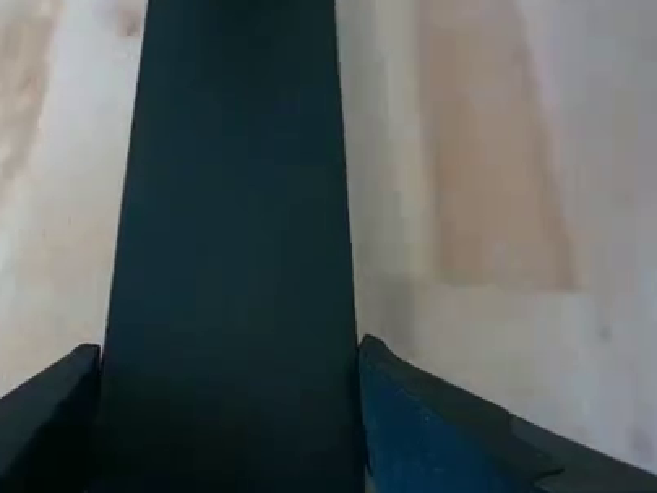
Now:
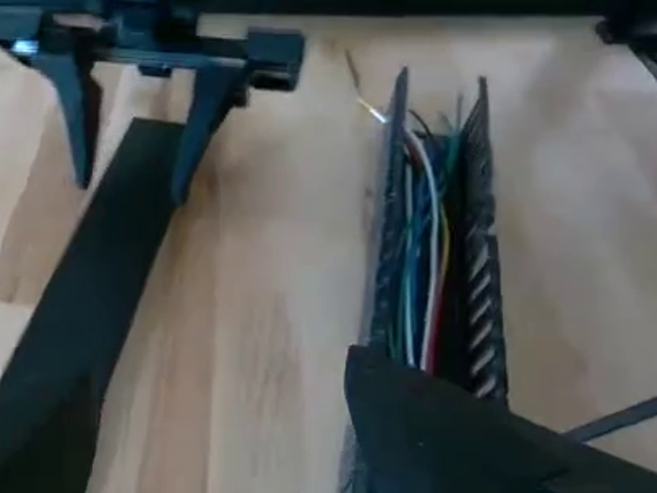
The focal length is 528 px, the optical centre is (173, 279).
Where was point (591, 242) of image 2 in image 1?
out of view
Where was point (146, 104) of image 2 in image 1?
out of view
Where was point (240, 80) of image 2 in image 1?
out of view
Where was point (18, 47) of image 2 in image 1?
out of view
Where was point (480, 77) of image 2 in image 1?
out of view
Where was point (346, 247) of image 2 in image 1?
out of view
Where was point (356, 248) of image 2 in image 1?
out of view
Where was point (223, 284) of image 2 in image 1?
out of view
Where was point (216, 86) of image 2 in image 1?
out of view
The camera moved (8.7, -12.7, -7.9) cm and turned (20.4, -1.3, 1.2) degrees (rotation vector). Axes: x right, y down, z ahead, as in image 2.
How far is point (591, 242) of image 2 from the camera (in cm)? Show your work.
Match in image 1: out of view, so can't triangulate
Depth by eye ≈ 30.1 cm
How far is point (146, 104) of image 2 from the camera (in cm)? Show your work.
Match in image 1: out of view, so can't triangulate
Depth by eye ≈ 40.2 cm
